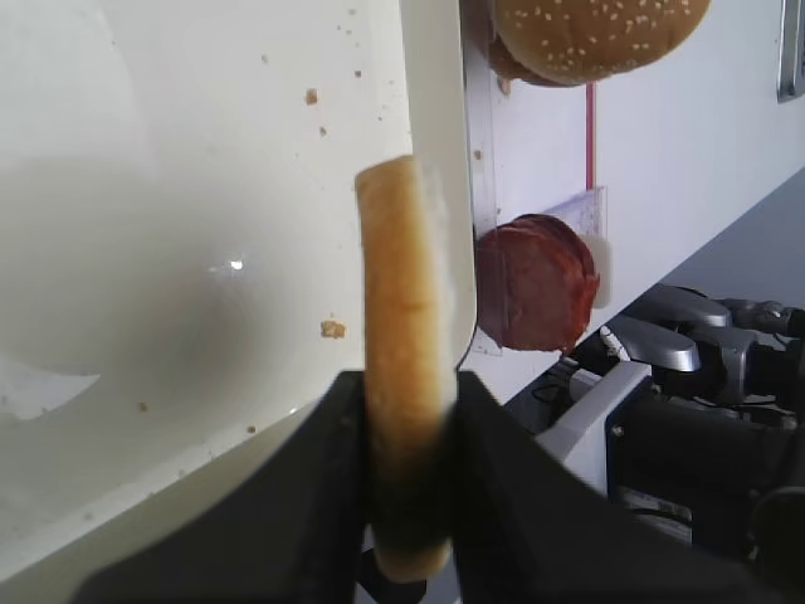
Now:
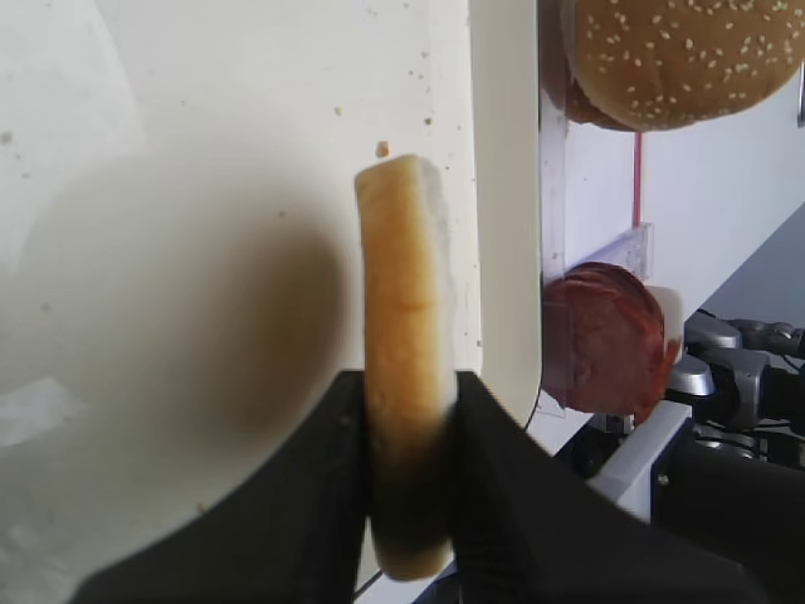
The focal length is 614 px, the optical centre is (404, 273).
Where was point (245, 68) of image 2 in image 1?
[169, 16]
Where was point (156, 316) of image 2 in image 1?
[90, 231]
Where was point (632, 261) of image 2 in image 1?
[585, 222]
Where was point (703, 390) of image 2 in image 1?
[689, 366]
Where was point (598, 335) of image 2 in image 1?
[527, 276]
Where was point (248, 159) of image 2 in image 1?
[174, 97]
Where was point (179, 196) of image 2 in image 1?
[108, 127]
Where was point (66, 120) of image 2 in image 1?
[2, 54]
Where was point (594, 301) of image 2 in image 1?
[522, 244]
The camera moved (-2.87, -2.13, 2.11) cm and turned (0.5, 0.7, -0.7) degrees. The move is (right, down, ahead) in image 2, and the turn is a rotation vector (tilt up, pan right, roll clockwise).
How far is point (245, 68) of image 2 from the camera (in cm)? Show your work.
Match in image 1: (169, 16)
Lens distortion: small
Corrected for the turn = (169, 16) rotated by (-0.5, -0.7, 0.7) degrees = (164, 18)
Shift in x = 164 - 245 = -81 px
Pixels from centre = 164 - 404 = -240 px
Depth = (focal length × move right - pixels from centre × move ahead) / shift = (614 × (-2.87) - (-240) × 2.11) / (-81) = (-1762.18 - (-506.4)) / (-81) = -1255.78 / (-81) = 15.5 cm
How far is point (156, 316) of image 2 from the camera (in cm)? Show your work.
Match in image 1: (90, 231)
Lens distortion: small
Corrected for the turn = (90, 231) rotated by (-0.5, -0.7, 0.7) degrees = (81, 232)
Shift in y = 232 - 316 = -84 px
Pixels from centre = 232 - 273 = -41 px
Depth = (focal length × move down - pixels from centre × move ahead) / shift = (614 × (-2.13) - (-41) × 2.11) / (-84) = (-1307.82 - (-86.51)) / (-84) = -1221.31 / (-84) = 14.5 cm
